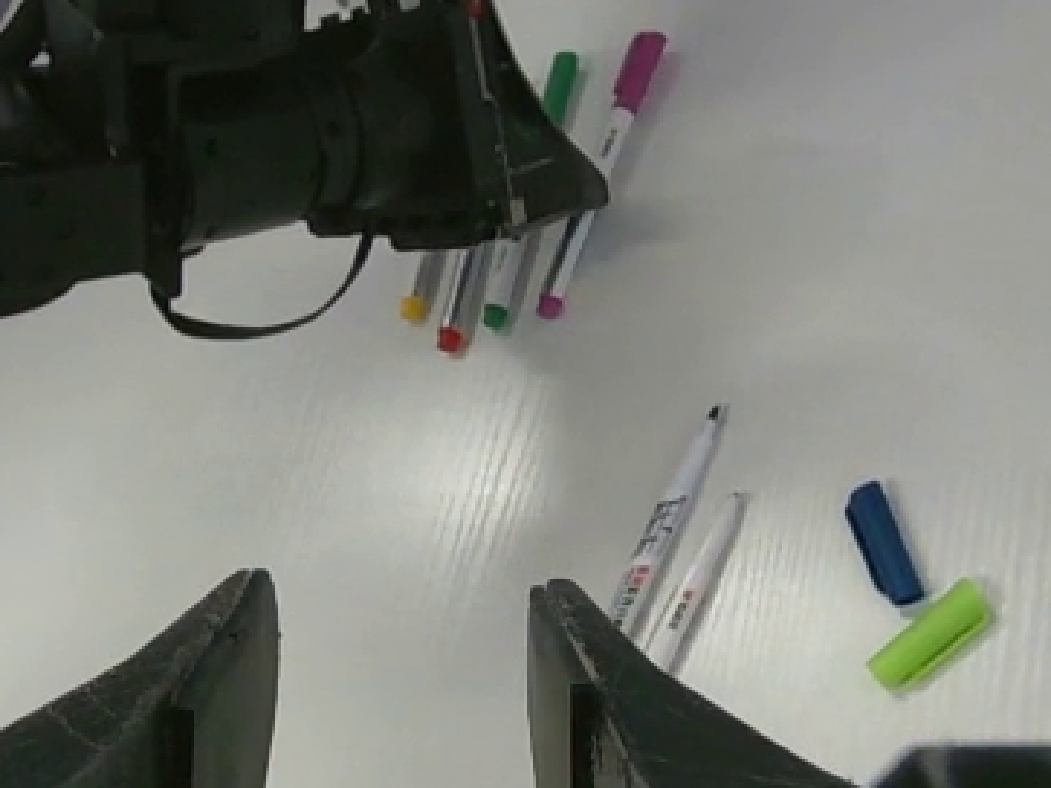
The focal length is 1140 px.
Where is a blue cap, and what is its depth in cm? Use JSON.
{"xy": [887, 540], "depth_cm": 37.2}
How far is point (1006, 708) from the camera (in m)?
0.34
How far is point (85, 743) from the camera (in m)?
0.09
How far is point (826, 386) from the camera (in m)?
0.41
